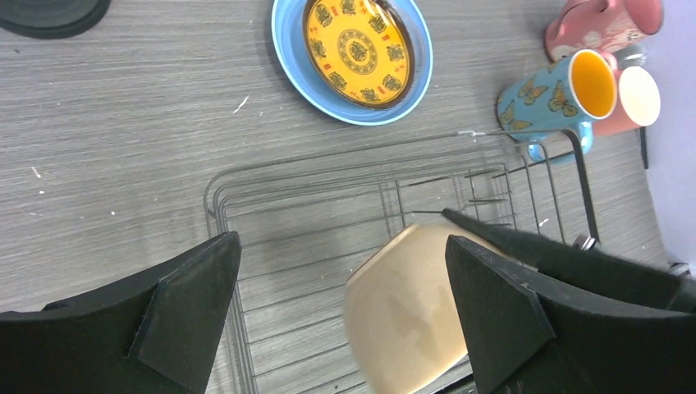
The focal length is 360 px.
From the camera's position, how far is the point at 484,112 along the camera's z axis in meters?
0.500

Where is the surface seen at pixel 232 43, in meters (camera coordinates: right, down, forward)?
(-0.123, -0.165, 0.376)

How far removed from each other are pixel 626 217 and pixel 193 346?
71.9cm

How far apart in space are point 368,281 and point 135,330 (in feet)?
0.468

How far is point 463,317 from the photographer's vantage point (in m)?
0.127

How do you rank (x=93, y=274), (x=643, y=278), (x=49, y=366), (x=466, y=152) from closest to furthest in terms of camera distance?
1. (x=49, y=366)
2. (x=643, y=278)
3. (x=93, y=274)
4. (x=466, y=152)

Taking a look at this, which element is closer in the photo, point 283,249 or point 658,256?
point 283,249

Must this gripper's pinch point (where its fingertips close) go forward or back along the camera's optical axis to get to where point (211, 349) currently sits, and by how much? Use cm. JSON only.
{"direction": "back", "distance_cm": 3.0}

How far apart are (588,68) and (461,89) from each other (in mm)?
154

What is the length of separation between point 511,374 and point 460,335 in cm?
9.8

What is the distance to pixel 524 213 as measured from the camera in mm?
508

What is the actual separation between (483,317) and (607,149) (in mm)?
644

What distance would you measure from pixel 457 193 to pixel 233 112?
294mm

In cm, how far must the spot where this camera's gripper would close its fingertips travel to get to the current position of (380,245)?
27.4

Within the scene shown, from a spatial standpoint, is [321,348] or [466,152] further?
[466,152]

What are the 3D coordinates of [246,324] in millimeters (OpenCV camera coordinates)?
(-101, 127, 352)

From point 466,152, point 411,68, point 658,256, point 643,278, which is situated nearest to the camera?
point 643,278

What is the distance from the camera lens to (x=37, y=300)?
29.2cm

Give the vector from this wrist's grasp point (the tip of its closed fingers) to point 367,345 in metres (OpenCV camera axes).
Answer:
(0.014, 0.065, 0.051)

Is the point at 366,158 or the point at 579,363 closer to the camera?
the point at 579,363

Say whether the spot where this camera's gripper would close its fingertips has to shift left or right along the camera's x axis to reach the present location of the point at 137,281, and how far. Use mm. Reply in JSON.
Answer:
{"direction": "left", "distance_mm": 51}

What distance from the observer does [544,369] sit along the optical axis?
0.248ft

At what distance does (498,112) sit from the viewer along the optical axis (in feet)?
1.651

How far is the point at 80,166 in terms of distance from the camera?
31.3 centimetres

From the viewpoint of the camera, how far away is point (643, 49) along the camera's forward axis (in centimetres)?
62.9

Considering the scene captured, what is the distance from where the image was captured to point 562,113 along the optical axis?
425mm

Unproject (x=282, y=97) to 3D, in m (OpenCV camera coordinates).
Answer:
(-0.072, -0.111, 0.390)
